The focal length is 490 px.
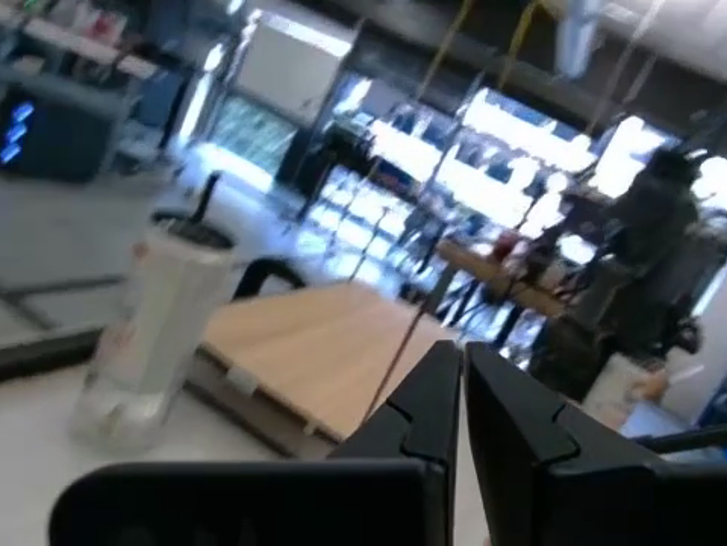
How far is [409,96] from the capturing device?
383.8cm

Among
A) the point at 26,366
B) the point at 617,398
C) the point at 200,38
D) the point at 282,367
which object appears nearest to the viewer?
the point at 26,366

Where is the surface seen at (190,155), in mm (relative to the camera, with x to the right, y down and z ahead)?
(-1493, -1021, 4451)

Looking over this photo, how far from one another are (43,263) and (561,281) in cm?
226.1

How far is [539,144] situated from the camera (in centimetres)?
354.3

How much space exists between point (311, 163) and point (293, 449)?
3911 mm

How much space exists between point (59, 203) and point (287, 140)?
5.812ft

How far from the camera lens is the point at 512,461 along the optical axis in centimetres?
6.8

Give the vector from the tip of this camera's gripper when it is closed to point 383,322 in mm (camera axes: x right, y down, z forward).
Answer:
(8, 48, 579)

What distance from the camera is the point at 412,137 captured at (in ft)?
12.590

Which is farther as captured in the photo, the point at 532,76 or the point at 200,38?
the point at 200,38

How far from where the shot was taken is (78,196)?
3269mm

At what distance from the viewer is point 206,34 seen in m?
4.082

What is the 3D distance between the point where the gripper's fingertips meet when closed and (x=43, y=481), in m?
0.311

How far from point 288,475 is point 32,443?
37.3 centimetres

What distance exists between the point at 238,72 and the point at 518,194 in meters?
2.559

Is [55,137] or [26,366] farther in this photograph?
[55,137]

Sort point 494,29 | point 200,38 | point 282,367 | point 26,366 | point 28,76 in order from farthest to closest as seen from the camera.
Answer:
point 200,38, point 494,29, point 28,76, point 282,367, point 26,366

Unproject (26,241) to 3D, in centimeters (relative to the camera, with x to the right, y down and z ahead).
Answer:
(-154.4, -14.2, 242.3)

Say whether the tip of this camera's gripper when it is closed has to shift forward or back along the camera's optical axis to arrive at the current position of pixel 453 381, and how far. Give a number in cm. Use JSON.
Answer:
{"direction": "back", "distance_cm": 2.6}

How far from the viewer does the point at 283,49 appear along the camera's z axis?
4.142 metres

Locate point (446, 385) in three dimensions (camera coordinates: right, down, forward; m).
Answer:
(0.014, 0.019, 0.080)

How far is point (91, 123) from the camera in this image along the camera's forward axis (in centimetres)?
329.0

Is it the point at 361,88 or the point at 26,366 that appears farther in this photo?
the point at 361,88

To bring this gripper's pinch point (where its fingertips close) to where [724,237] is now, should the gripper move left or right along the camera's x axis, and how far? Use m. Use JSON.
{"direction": "right", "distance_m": 0.401}

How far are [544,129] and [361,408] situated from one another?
3.570 m

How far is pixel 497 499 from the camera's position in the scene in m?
0.077
